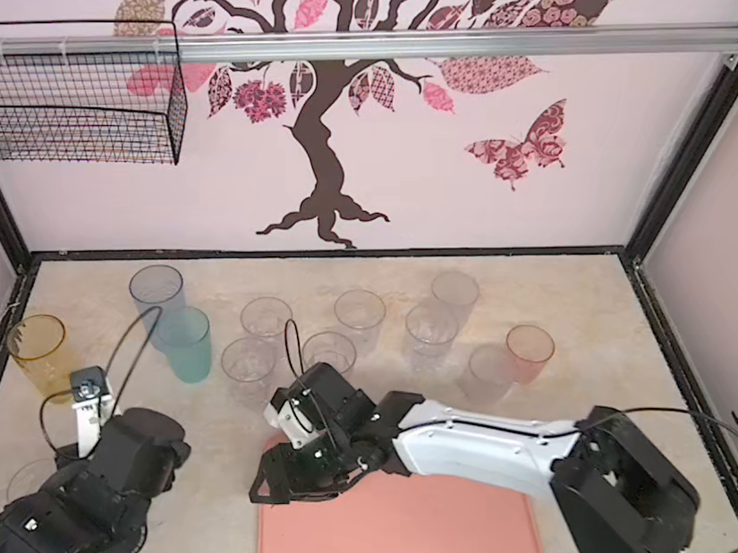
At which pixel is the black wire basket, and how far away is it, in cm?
(130, 108), 81.5 cm
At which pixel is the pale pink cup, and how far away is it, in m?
(491, 366), 0.988 m
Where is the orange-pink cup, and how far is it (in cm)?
(530, 347), 100.6 cm
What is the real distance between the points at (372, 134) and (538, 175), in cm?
31.9
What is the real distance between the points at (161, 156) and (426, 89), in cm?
43.8
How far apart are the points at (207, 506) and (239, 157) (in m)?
0.58
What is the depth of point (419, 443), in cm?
62.5
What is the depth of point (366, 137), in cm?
110.3
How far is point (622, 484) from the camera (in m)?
0.54
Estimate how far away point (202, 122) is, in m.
1.07
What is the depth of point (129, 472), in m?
0.52
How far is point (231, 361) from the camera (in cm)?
100.1
